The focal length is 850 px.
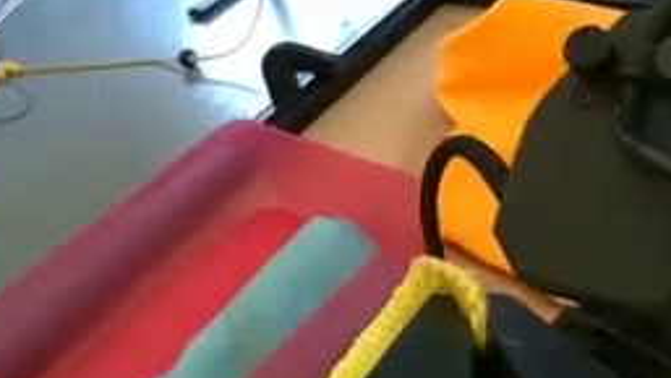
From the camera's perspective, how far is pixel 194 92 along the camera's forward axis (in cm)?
261.1

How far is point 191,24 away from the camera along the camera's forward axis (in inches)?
118.26

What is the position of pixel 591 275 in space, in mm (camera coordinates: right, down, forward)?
(60, 20, 196)

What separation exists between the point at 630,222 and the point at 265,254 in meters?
0.371

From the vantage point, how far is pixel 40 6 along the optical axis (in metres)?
3.541

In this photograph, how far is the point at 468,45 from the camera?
59.4 centimetres

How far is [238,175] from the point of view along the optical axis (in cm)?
57.4

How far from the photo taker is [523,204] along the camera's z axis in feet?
0.681

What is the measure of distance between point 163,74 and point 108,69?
0.258 m

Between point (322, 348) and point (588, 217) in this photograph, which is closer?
point (588, 217)

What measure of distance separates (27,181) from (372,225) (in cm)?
216.6

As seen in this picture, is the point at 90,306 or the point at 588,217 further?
the point at 90,306

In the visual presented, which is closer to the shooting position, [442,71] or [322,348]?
[322,348]

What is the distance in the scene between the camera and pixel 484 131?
1.856 ft

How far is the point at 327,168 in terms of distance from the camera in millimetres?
518

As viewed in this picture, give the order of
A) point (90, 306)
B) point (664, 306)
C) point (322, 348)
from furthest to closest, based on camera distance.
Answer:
point (90, 306) → point (322, 348) → point (664, 306)

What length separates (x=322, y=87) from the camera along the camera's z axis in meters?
0.685

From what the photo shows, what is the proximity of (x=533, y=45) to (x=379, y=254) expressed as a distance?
201 mm

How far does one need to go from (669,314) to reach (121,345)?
1.275 ft

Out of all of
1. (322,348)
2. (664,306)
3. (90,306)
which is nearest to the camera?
(664,306)

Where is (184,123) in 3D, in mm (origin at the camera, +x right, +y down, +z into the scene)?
(-434, -188, 2484)

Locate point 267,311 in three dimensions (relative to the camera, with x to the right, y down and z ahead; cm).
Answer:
(-3.6, 6.6, 45.5)

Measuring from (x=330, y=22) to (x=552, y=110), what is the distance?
259.5cm
